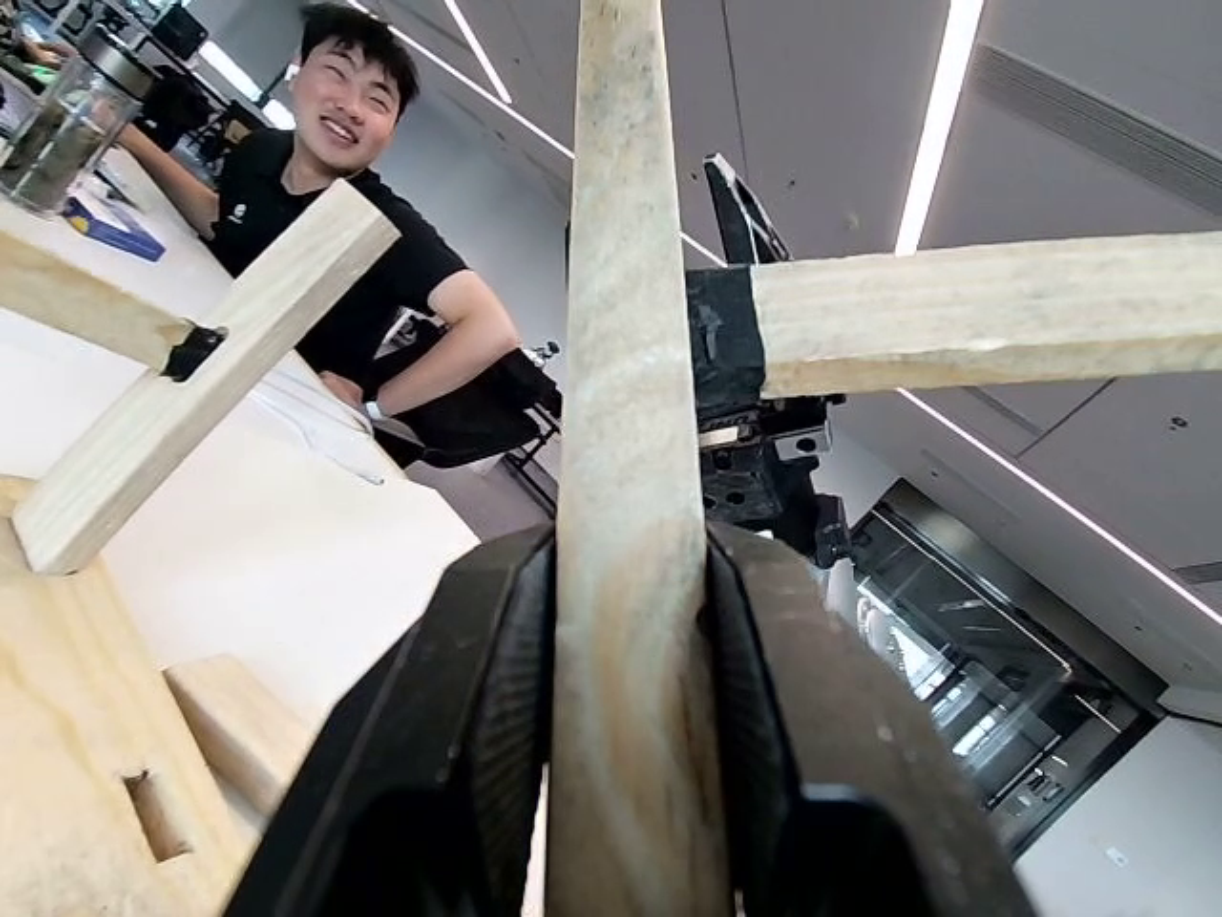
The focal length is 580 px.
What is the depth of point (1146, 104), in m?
1.648
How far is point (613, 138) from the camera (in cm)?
10.9
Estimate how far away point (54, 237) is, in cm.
56.1
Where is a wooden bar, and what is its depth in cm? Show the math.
Pixel: (1131, 304)
Endpoints: (986, 247), (994, 382)
Apparent span = √((994 - 986)² + (382 - 247)²) = 135 px
Physical span ≈ 2.8 cm
Distance from the camera = focal length × physical span / apparent span = 580 × 2.8 / 135 = 12.0 cm
